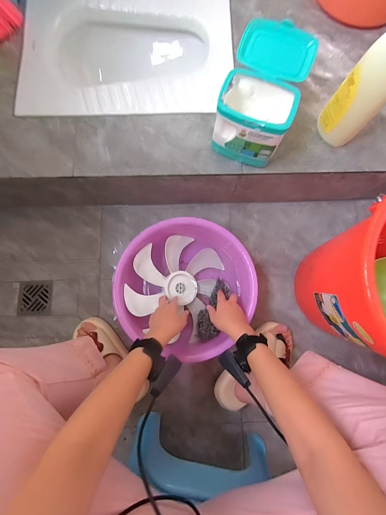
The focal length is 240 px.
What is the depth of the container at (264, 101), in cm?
50.8
